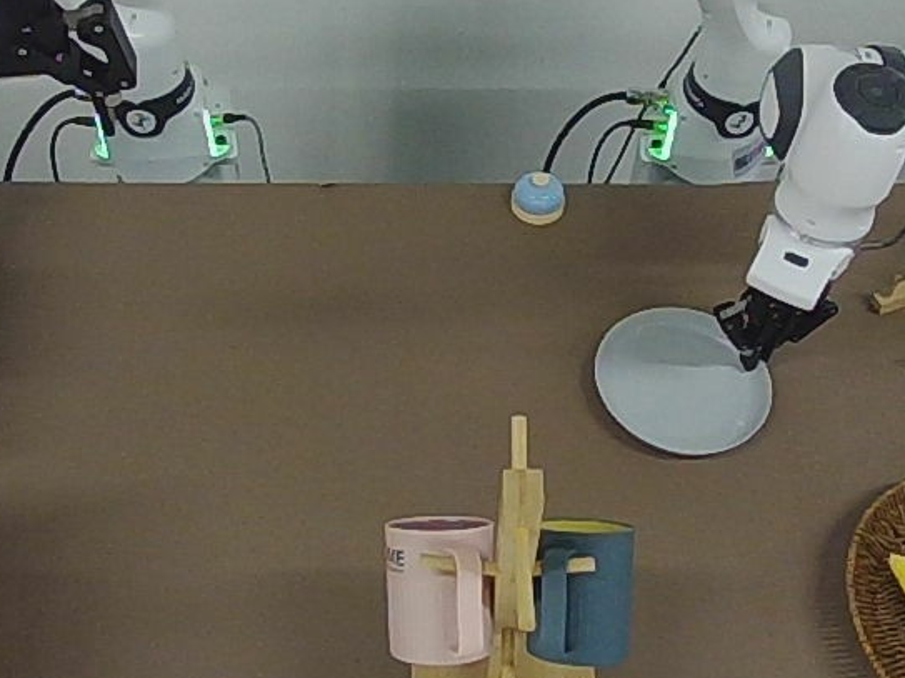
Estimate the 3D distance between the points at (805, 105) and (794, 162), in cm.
4.8
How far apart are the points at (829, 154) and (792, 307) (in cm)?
18.1
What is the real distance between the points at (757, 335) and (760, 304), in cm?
5.4
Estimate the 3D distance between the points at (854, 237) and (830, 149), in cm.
10.2
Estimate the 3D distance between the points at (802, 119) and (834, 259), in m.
0.12
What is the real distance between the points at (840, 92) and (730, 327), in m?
0.27
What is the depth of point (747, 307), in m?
1.00
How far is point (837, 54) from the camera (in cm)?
88.0
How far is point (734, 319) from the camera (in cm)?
101.0
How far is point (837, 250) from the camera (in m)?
0.90
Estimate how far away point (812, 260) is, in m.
0.90
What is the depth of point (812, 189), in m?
0.86
